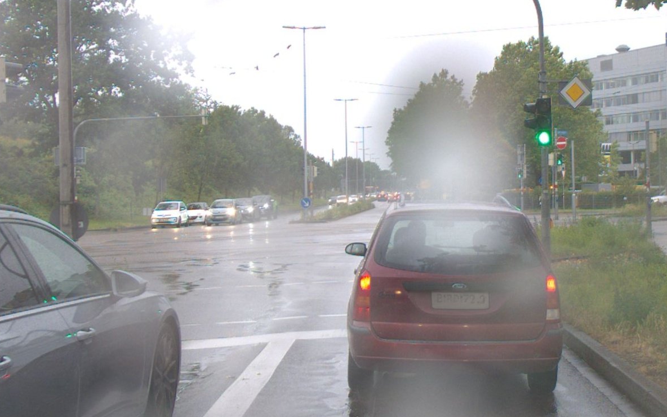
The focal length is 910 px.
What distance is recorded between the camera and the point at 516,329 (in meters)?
6.39

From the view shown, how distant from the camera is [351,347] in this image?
21.5ft

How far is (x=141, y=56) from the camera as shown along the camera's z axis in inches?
2550

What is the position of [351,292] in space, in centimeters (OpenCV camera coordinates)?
(13, 57, 651)

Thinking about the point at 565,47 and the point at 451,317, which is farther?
the point at 565,47

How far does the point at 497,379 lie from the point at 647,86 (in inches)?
94.8

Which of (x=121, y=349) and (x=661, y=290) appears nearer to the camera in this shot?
(x=121, y=349)

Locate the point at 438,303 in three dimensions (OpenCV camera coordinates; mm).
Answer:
(733, 634, 6342)

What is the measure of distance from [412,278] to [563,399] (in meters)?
1.36

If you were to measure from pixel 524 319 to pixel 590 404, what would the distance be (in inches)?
30.5

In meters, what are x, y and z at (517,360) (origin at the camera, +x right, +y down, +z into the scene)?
(1.28, 1.01, 6.26)

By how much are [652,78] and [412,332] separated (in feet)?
8.08

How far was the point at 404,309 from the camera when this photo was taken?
253 inches

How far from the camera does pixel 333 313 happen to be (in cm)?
642

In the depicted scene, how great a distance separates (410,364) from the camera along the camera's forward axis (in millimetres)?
6340

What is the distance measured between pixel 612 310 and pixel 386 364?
13.3 ft

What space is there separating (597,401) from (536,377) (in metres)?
0.46

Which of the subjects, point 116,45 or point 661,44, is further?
point 116,45

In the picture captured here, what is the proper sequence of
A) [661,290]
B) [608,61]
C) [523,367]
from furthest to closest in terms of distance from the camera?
[608,61] > [661,290] > [523,367]

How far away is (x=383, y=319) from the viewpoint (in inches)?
254

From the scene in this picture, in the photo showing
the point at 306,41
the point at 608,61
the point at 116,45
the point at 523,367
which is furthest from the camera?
the point at 116,45

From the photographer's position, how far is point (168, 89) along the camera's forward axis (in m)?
68.9

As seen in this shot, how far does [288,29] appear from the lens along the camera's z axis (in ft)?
165
